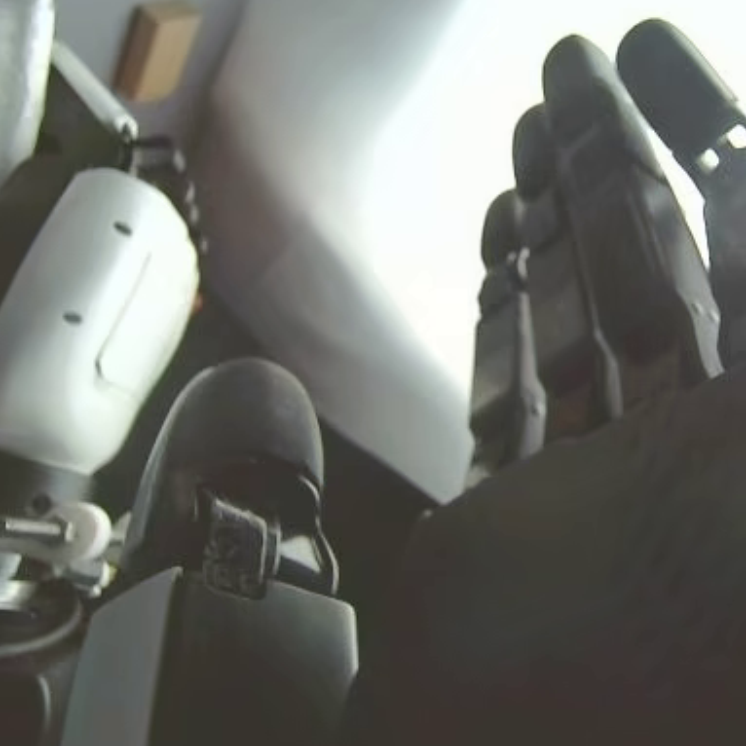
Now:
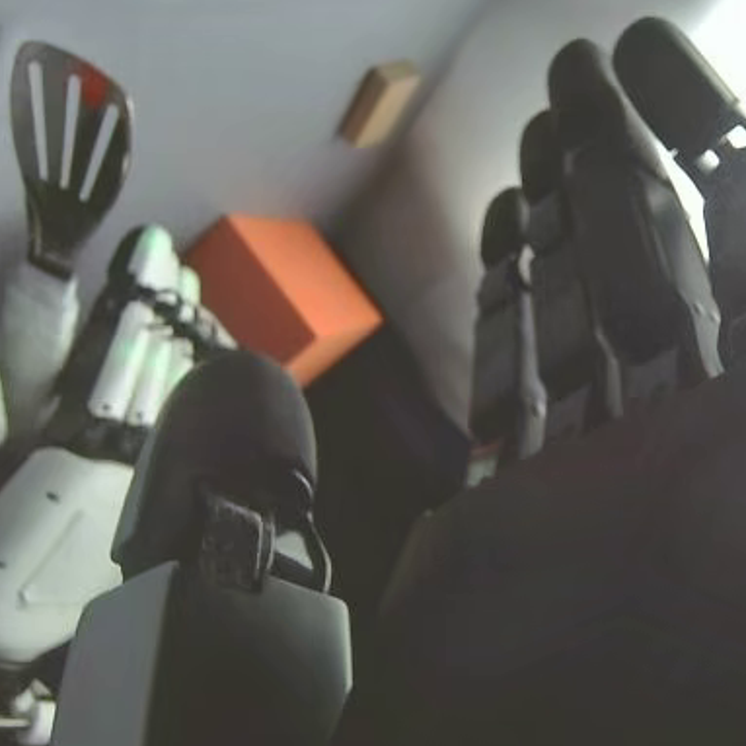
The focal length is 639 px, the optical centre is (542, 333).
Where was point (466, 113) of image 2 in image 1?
[270, 65]
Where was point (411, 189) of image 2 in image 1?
[226, 157]
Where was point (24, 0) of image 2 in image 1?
out of view
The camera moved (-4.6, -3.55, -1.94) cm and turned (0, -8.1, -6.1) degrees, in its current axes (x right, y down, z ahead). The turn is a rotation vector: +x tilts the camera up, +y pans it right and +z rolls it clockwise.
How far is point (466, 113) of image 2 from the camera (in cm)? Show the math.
Same point in image 1: (270, 65)
Lens distortion: small
With the camera's turn undone = (270, 65) rotated by (0, 8.1, 6.1) degrees = (399, 55)
Disparity in x = 399 - 466 = -67 px
Pixels from centre = 399 - 542 = -143 px
Depth = (focal length * move right - pixels from centre * move ahead) / disparity = (639 * (-4.6) - (-143) * (-1.94)) / (-67) = (-2939.4 - 277.42) / (-67) = -3216.82 / (-67) = 48.0 cm
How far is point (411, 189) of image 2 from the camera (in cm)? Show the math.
Same point in image 1: (226, 157)
Lens distortion: small
With the camera's turn undone = (226, 157) rotated by (0, 8.1, 6.1) degrees = (350, 140)
Disparity in x = 350 - 411 = -61 px
Pixels from centre = 350 - 542 = -192 px
Depth = (focal length * move right - pixels from centre * move ahead) / disparity = (639 * (-4.6) - (-192) * (-1.94)) / (-61) = (-2939.4 - 372.48) / (-61) = -3311.88 / (-61) = 54.3 cm
